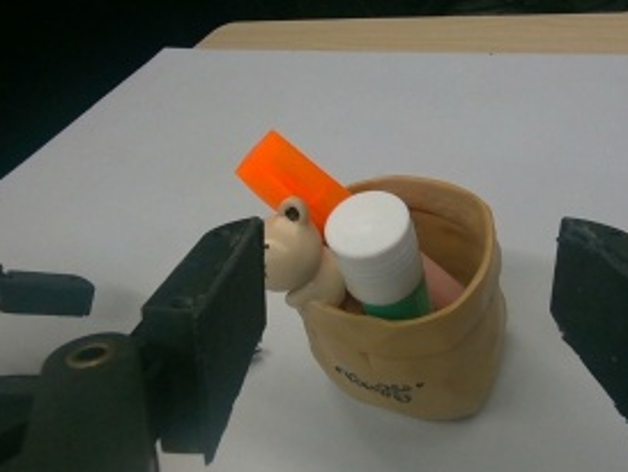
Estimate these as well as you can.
The span of the white-capped stick along its longest direction is 4.2 cm.
The span of the white-capped stick from edge to edge is 2.3 cm.
In the depth comparison of the orange marker and the white-capped stick, the closer one is the white-capped stick.
The pouch appears at a camera distance of 15.3 cm.
